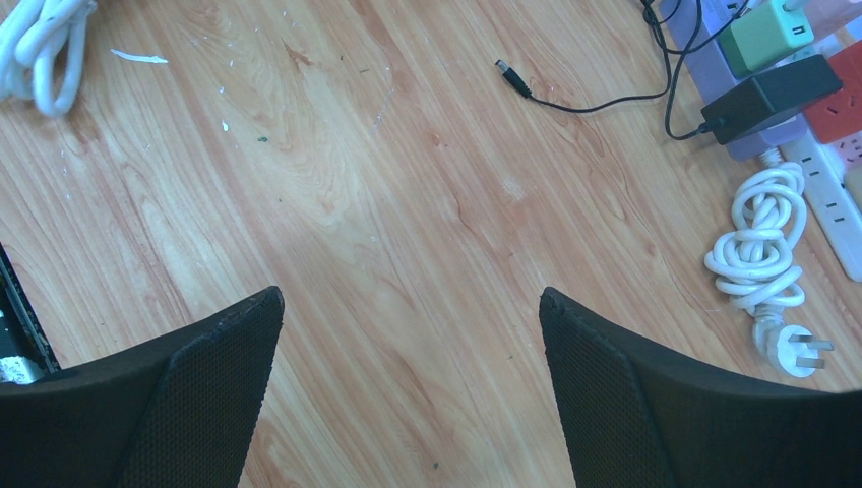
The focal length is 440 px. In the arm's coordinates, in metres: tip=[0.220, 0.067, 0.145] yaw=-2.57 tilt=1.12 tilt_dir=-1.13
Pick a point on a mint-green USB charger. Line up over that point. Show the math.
Mint-green USB charger: pixel (771, 33)
Spot straight below the gripper: (365, 320)
Error right in the image: about 0.274 m
Error up in the image: about 0.203 m
Image right, in the arm's axes = (cos(yaw), sin(yaw)) = (cos(-2.57), sin(-2.57)) = (-0.841, -0.541)
Image up, in the arm's axes = (-sin(yaw), cos(yaw)) = (0.541, -0.841)
Move = error right * image right + error up * image up = 0.274 * (-0.841, -0.541) + 0.203 * (0.541, -0.841) = (-0.121, -0.319) m
New position = tip + move = (0.220, 0.067) + (-0.121, -0.319) = (0.099, -0.252) m
Length of the move = sqrt((-0.121)^2 + (-0.319)^2) = 0.341 m
Lined up before moving (within 0.02 m)? 0.341 >= 0.02, so no
